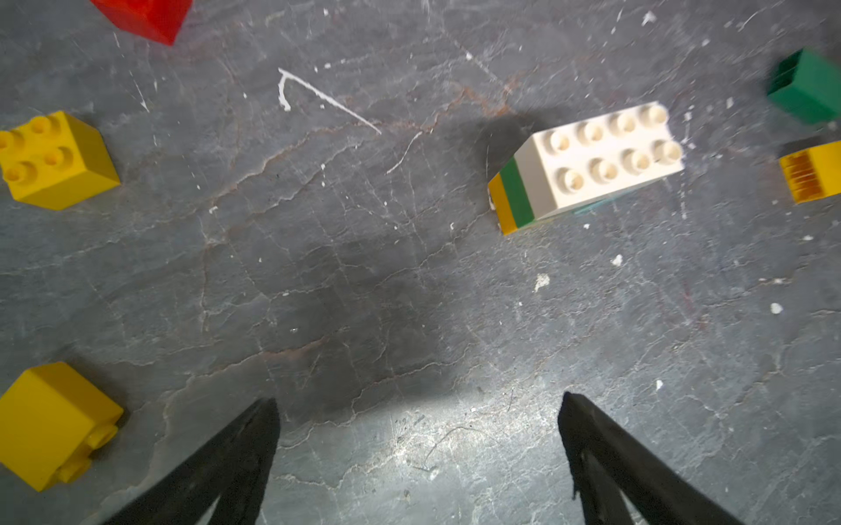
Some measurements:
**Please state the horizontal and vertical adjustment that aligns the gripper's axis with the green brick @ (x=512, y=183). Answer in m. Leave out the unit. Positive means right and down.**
0.047, -0.050

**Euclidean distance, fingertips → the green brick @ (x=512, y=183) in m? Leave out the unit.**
0.109

